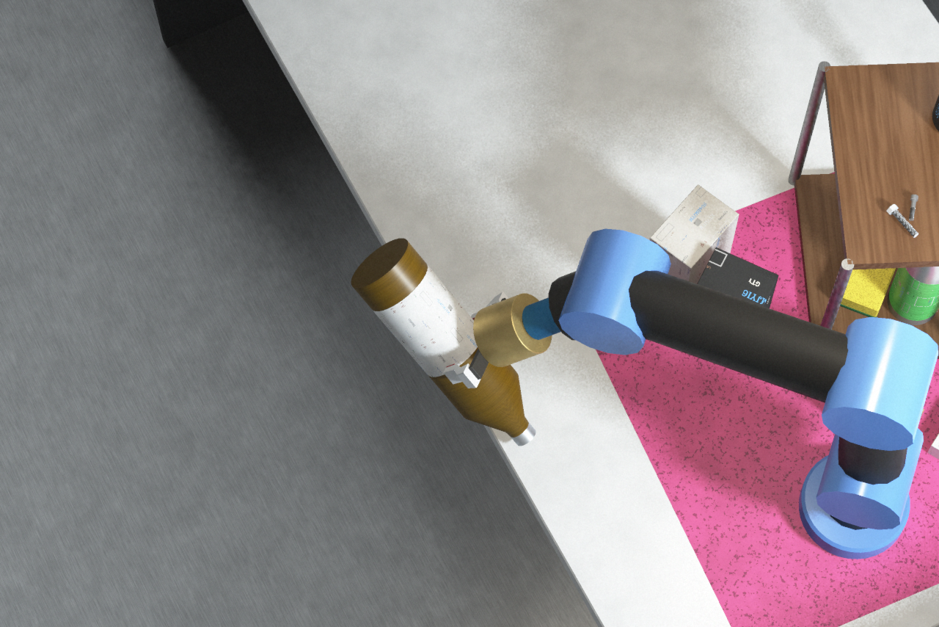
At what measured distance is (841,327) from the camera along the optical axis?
9.825ft

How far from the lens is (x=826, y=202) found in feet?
10.066

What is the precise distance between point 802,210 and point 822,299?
0.430ft

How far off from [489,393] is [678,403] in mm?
271

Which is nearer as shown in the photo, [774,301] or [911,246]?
[911,246]

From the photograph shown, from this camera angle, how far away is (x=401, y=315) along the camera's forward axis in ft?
9.190

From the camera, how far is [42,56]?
421.2 centimetres

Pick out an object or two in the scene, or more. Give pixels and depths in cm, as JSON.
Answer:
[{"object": "bolt", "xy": [901, 219], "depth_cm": 272.3}]

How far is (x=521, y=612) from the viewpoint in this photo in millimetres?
3783

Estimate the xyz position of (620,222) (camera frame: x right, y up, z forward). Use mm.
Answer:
(202, 121, 3076)

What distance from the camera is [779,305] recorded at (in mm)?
3026

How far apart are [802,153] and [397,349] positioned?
1146 mm

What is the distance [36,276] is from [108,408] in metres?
0.287

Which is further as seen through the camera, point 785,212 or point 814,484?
point 785,212

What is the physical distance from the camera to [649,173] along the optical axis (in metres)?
3.105

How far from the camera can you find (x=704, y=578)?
2876mm

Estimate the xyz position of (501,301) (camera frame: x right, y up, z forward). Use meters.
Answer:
(0.039, 0.015, 2.814)

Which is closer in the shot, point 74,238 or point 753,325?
point 753,325
